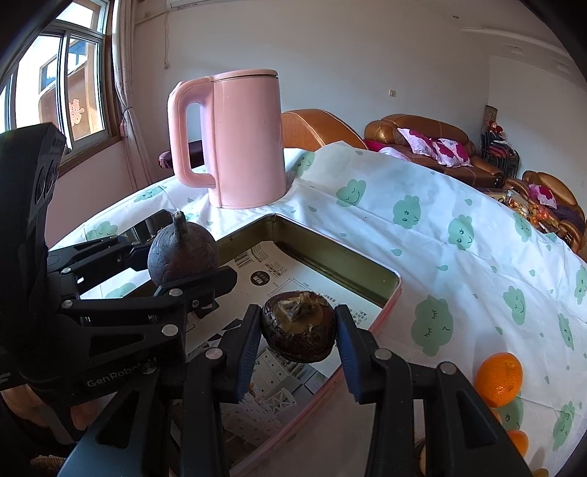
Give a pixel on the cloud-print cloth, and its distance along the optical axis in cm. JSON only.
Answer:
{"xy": [440, 219], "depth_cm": 28.6}

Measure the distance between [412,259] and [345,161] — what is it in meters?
0.214

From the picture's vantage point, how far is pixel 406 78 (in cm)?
196.1

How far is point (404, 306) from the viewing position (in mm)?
190

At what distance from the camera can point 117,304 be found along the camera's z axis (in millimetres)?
77

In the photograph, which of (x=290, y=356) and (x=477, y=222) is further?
(x=477, y=222)

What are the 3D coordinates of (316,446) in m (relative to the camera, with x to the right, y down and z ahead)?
(0.013, 0.123, 0.104)

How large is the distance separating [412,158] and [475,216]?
6.019 ft

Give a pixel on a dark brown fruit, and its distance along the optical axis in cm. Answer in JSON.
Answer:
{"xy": [298, 330], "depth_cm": 10.0}

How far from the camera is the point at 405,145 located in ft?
6.525

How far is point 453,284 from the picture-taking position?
0.669 feet

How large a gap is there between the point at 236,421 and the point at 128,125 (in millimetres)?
2121

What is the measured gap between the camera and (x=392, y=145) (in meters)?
2.010

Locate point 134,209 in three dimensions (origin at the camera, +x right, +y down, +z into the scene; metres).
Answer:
(-0.278, -0.074, 0.310)

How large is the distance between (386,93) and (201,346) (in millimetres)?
3015

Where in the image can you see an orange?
(500,378)

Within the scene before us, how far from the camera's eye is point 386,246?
0.261 m

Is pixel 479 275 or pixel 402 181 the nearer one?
pixel 479 275

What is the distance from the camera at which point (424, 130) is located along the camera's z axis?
2153 millimetres

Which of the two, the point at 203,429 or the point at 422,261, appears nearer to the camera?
the point at 203,429
